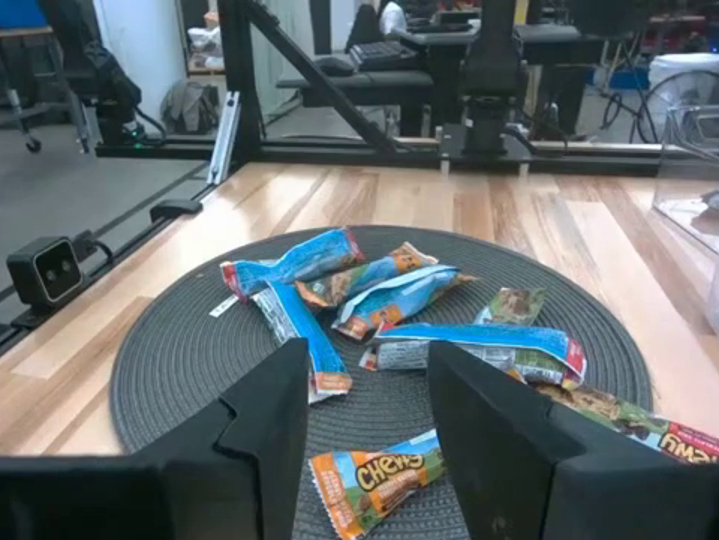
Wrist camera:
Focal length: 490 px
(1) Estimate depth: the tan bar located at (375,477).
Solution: ~23.8 cm.
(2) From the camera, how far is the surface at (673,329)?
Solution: ~37.2 cm.
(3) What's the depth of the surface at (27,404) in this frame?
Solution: ~30.1 cm.
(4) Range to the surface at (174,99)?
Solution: ~509.7 cm.
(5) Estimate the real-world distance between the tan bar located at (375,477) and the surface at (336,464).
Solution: ~2.0 cm.
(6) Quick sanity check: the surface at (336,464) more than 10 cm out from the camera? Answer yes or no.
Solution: Yes.
